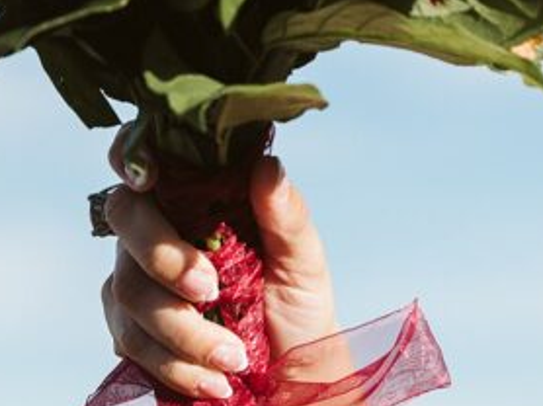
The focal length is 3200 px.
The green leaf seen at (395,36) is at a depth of 1137mm.
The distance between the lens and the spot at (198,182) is 1145mm.
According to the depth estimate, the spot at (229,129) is 1136mm from the camera.
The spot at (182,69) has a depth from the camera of 1123mm.
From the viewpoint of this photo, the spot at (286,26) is 1125mm away.
